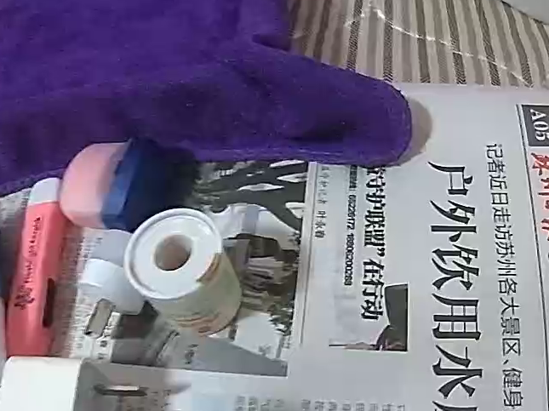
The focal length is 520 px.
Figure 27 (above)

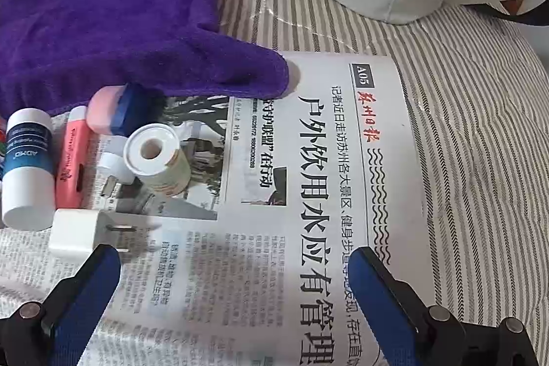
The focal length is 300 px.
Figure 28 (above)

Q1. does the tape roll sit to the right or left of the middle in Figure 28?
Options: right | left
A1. left

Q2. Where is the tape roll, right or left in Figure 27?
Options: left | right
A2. left

